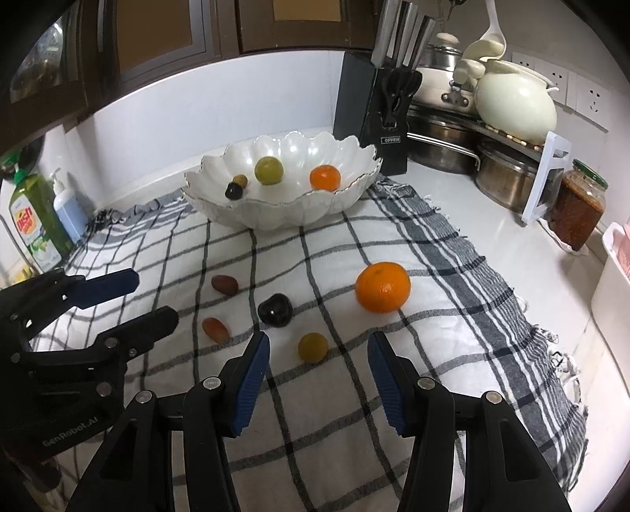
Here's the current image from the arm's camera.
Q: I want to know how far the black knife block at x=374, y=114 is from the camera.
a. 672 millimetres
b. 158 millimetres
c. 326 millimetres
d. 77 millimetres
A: c
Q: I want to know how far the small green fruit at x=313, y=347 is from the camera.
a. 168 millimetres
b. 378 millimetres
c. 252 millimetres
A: a
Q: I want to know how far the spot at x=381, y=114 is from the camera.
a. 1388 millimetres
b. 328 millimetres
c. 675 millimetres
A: b
